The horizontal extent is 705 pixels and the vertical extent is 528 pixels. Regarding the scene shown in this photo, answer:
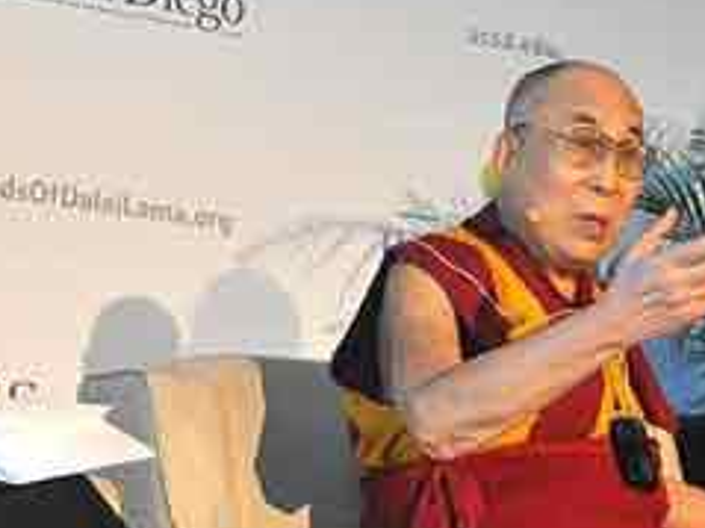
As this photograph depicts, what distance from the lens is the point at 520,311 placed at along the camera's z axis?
9.77 feet

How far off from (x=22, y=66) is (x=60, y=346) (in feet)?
1.63

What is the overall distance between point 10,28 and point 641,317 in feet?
6.67

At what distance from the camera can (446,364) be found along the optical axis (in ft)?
9.46

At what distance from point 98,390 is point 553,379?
711 mm

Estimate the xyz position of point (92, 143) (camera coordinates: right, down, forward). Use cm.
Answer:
(-47, -22, 452)

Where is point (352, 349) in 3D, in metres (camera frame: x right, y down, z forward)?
(0.00, 0.10, 3.01)

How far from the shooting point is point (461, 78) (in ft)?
16.7

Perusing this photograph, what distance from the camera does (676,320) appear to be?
8.76 feet

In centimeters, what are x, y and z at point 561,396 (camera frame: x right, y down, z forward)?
(24, 15, 294)

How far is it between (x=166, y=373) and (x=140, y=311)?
1.43 metres

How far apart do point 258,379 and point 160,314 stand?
1342 millimetres

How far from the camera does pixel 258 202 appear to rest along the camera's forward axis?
473 centimetres

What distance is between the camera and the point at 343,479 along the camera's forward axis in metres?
3.32

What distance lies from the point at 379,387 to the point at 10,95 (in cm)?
165

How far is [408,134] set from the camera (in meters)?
4.98

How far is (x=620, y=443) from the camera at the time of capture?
2975 millimetres

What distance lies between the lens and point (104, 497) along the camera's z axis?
2522mm
